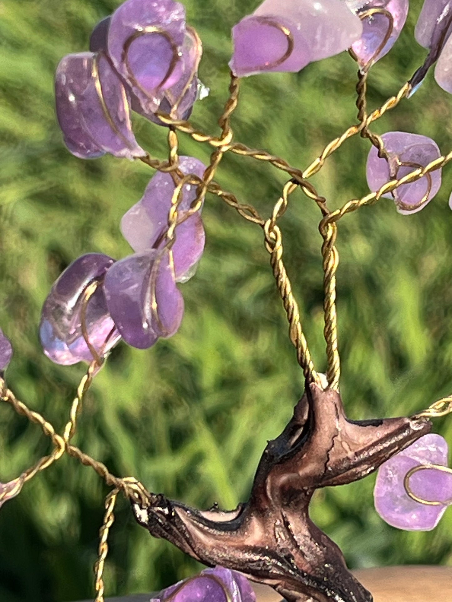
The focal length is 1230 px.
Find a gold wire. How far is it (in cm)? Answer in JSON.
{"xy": [289, 300], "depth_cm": 11.7}
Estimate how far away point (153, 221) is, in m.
0.121
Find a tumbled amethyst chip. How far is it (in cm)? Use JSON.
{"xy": [156, 219], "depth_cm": 12.1}
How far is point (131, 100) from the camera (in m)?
0.109
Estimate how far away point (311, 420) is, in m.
0.119
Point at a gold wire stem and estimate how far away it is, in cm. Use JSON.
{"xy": [330, 304], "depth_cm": 11.8}
